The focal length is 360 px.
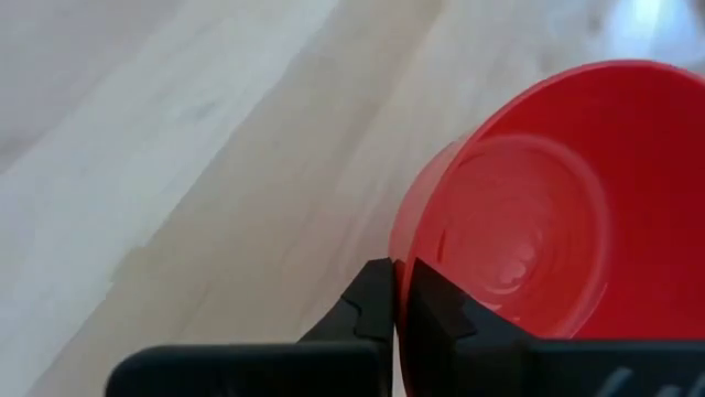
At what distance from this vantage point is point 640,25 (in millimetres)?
319

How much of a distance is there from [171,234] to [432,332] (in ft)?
0.339

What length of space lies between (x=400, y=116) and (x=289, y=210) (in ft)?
0.253

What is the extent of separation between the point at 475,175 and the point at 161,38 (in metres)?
0.132

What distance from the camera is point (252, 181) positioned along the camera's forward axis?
0.145 meters

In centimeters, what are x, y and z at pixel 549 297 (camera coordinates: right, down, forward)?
(7.5, 3.7, 13.7)

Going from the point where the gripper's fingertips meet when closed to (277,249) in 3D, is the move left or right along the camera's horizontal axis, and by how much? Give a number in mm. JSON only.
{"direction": "left", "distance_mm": 42}

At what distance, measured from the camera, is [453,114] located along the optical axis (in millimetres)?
200

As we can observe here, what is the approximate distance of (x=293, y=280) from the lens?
147 mm

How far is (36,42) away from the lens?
0.393 ft

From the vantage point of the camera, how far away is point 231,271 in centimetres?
13.7

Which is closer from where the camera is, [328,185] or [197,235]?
[197,235]

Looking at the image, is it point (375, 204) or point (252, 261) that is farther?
point (375, 204)

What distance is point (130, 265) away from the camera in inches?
4.81

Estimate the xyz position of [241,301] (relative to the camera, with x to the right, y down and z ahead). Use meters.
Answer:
(-0.044, 0.038, 0.137)

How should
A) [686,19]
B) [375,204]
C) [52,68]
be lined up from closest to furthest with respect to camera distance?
1. [52,68]
2. [375,204]
3. [686,19]

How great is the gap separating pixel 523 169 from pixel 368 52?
0.097m

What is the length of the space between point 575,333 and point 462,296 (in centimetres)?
9.2

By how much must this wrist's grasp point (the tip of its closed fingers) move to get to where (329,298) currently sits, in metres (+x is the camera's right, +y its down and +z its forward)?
(-0.021, 0.022, 0.043)

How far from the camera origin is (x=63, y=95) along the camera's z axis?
0.396 feet

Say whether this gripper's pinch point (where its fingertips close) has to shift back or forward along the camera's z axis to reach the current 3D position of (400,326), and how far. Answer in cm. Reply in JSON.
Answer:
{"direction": "back", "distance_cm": 1.8}

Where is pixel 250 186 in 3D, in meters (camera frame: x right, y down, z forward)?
(-0.042, -0.006, 0.144)

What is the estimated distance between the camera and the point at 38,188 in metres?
0.114

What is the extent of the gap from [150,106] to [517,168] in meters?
0.139

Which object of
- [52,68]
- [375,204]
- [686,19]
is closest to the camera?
[52,68]

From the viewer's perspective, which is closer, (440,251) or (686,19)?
(440,251)

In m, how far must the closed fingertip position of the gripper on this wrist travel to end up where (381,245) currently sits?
0.058
